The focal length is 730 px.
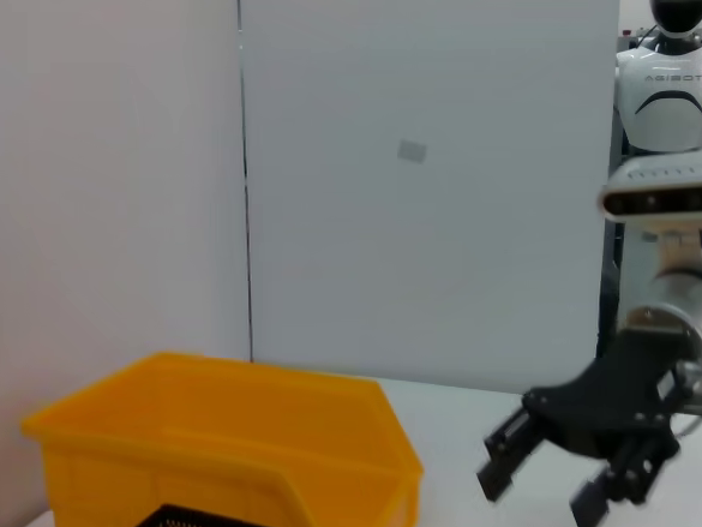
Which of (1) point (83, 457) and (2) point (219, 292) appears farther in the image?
(2) point (219, 292)

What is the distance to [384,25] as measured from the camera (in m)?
0.78

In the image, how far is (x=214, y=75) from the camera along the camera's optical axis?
0.78 meters

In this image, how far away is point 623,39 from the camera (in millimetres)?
2390

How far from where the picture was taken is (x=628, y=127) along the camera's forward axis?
2222 millimetres

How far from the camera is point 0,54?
19.85 inches

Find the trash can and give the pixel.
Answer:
(226, 454)

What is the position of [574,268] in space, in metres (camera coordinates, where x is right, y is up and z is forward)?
(0.235, -0.005, 0.774)

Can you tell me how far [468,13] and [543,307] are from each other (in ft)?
1.04

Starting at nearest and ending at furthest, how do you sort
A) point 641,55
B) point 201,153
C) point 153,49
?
point 153,49 → point 201,153 → point 641,55

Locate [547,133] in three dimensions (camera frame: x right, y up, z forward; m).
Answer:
(0.202, 0.133, 0.754)

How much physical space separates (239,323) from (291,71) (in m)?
0.30

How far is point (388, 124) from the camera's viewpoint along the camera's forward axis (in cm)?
79.7

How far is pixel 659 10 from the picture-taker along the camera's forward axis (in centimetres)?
199.7

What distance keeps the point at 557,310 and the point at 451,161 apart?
19.6 centimetres

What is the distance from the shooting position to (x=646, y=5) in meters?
2.40

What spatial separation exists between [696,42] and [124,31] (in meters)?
1.93

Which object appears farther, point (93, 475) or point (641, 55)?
point (641, 55)
